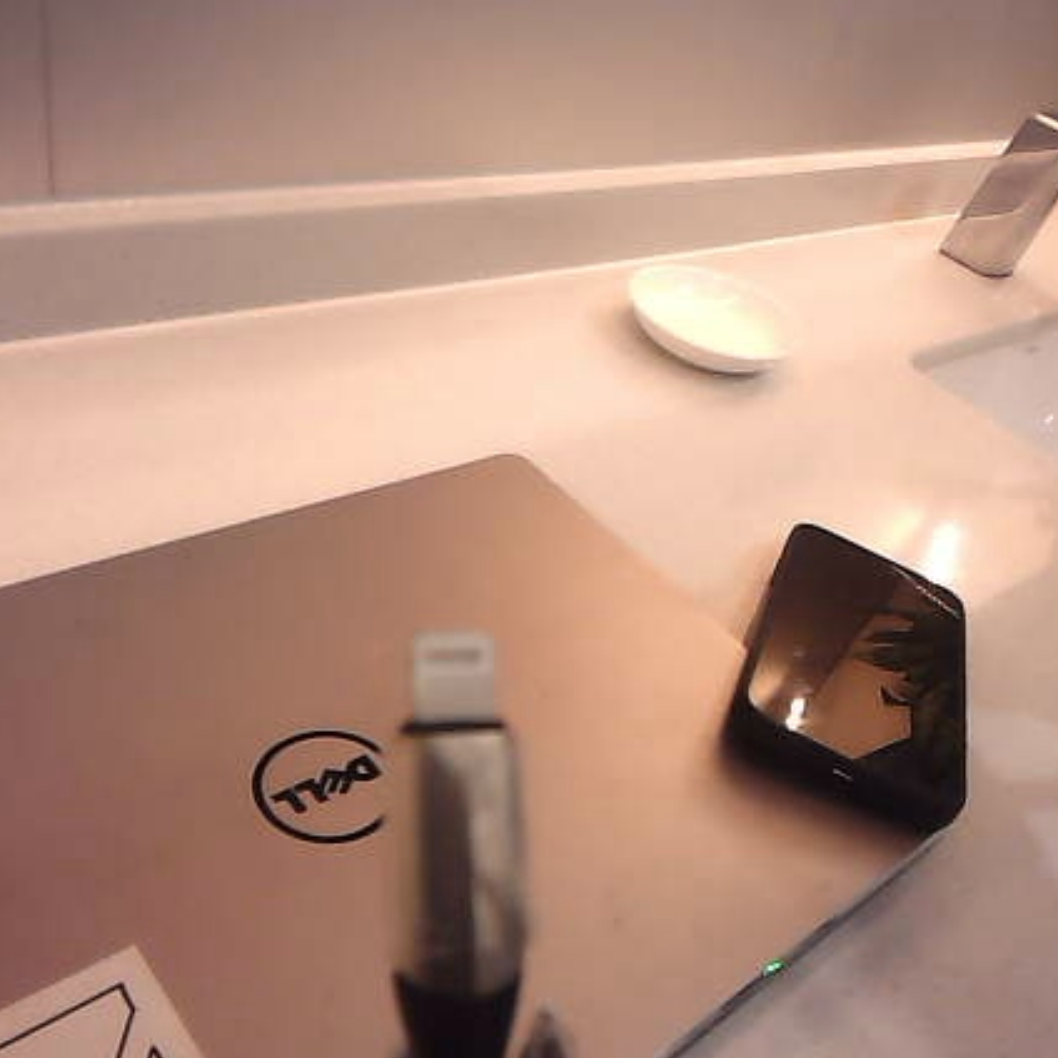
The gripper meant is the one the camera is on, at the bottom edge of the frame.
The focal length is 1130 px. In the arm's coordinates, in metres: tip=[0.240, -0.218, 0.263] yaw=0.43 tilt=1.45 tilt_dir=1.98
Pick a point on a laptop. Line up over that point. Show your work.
Laptop: at (153, 752)
Going straight down, the gripper lands: below the picture
Error right in the picture ~ -0.084 m
Error up in the picture ~ 0.172 m
Picture right, in the arm's axes = (cos(yaw), sin(yaw)) = (cos(0.43), sin(0.43)) = (0.909, 0.417)
Picture up, in the arm's axes = (-sin(yaw), cos(yaw)) = (-0.417, 0.909)
Move = error right * picture right + error up * picture up = -0.084 * (0.909, 0.417) + 0.172 * (-0.417, 0.909) = (-0.148, 0.121) m
Goal = tip + move = (0.240, -0.218) + (-0.148, 0.121) = (0.092, -0.097) m
Length of the move = sqrt((-0.148)**2 + 0.121**2) = 0.191 m
Lined up already (within 0.02 m)? 0.191 >= 0.02, so no
